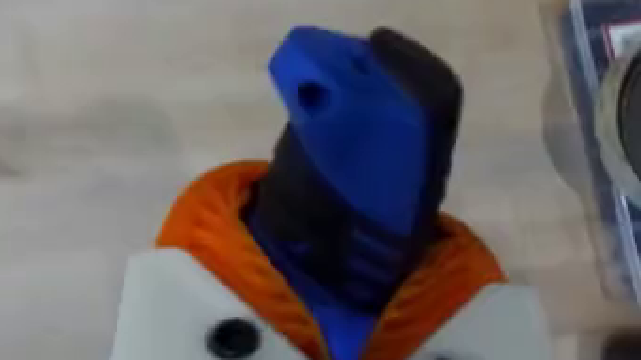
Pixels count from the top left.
Prompt: Please tell me the depth of the spot at (x=146, y=129) as seen from the camera.
Response: About 0.410 metres

Prompt: i need the depth for the spot at (x=581, y=31)
Response: About 0.419 metres

Prompt: Is distance camera to the spot at (x=543, y=8) smaller than 0.98 metres?
Response: Yes

Prompt: For this image, is the spot at (x=568, y=225) less than 0.3 metres away from the camera?
Response: No

Prompt: Find out if the spot at (x=543, y=117) is farther than 1 metre from the camera
Response: No

